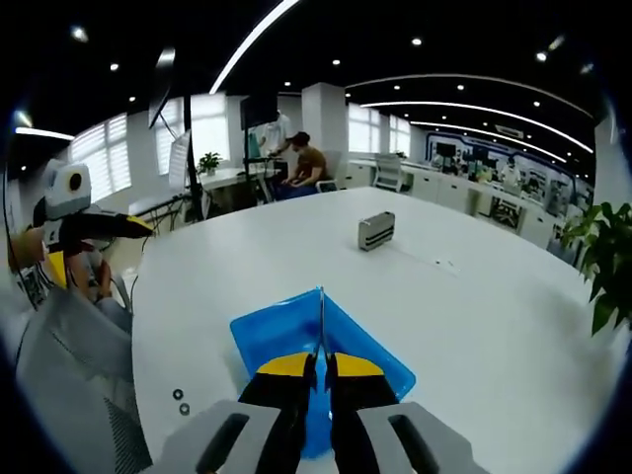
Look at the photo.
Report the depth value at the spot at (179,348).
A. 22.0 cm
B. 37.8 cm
A
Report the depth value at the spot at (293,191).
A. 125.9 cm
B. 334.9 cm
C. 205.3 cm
C
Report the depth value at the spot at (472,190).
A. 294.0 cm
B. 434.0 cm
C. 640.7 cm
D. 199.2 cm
D
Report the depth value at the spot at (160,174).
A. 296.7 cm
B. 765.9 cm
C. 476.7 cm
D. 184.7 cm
A
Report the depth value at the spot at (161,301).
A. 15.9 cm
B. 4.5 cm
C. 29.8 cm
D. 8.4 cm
C
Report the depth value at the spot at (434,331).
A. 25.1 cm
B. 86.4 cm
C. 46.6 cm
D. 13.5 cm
A
